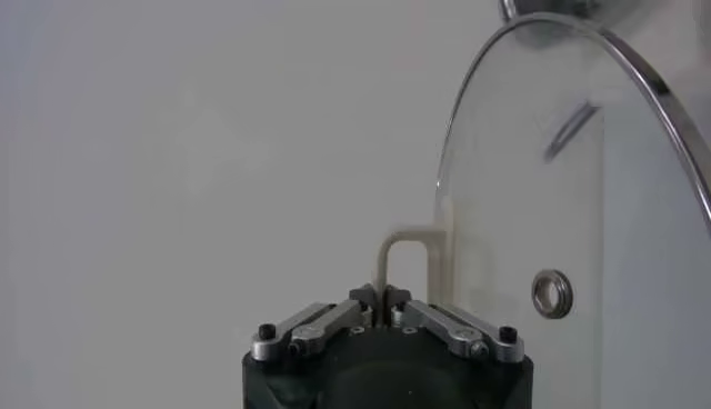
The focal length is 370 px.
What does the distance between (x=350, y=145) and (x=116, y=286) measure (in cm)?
41.2

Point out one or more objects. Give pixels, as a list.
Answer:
- glass lid (533, 199)

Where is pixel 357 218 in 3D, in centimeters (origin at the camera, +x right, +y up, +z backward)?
(-0.1, -1.8, -53.9)

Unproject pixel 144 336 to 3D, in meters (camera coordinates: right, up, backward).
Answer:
(-0.322, -0.196, -0.548)

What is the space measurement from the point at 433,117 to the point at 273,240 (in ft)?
0.97

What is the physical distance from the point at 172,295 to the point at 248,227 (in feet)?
0.51

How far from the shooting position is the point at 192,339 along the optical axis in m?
0.55

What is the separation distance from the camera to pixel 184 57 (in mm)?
534

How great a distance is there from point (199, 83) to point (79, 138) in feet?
0.66

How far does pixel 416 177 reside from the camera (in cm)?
53.6

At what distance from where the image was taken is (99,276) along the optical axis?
0.55m

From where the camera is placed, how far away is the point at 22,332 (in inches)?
21.57

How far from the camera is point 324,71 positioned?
0.53 m

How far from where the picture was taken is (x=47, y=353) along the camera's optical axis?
548mm

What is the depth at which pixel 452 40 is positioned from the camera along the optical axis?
0.53 m
